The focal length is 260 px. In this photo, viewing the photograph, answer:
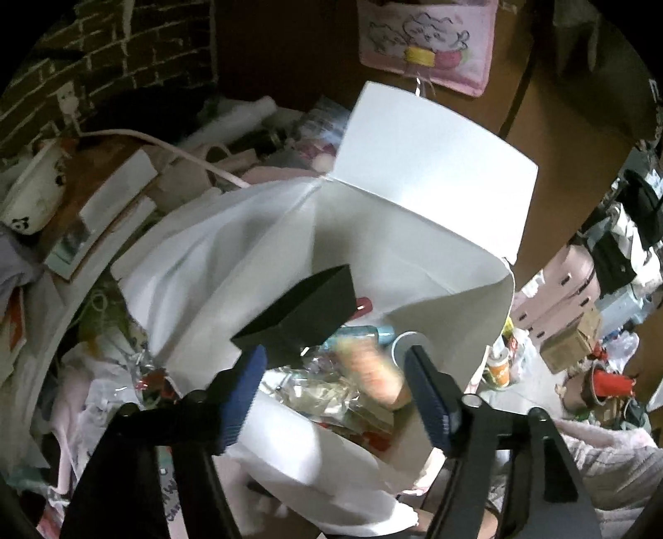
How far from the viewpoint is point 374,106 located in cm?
12.7

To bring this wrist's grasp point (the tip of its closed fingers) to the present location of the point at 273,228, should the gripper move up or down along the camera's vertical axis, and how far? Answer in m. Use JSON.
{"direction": "up", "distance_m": 0.066}

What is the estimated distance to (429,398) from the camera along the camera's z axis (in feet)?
0.26

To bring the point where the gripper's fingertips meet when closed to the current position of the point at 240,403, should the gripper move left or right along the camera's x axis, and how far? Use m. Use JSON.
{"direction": "left", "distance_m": 0.032}

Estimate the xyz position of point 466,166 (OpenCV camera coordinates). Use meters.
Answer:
(0.084, -0.072, 0.129)

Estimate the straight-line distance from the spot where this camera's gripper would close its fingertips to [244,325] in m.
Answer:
0.07

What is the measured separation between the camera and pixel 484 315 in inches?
6.06

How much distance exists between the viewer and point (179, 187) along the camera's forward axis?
253mm

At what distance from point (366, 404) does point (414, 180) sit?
171 mm

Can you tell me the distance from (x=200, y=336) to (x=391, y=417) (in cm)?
16.2

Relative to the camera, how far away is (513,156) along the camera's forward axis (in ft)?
0.39

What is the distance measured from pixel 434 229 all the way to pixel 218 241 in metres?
0.14

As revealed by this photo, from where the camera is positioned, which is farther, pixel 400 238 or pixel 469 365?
pixel 400 238

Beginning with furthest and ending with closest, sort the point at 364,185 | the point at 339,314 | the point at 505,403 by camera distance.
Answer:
the point at 505,403, the point at 339,314, the point at 364,185

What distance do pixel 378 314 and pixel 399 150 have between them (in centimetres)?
17.6

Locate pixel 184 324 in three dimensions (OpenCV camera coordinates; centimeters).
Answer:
(-7.4, 2.1, 11.2)

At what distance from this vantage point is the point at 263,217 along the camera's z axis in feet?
0.47

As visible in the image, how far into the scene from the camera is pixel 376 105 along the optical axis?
0.13m

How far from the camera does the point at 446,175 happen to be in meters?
0.14

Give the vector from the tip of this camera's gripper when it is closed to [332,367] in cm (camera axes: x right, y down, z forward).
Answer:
(0.1, 3.5, 7.1)

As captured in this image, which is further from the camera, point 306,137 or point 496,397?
point 496,397

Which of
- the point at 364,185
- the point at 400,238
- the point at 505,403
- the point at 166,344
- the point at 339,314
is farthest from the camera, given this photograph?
the point at 505,403

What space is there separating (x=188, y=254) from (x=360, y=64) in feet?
1.24

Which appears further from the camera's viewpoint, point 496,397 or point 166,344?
point 496,397

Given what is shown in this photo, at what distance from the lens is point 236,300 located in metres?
0.15

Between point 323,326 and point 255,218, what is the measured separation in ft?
0.33

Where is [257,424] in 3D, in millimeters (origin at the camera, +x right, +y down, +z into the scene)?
(-36, 70, 108)
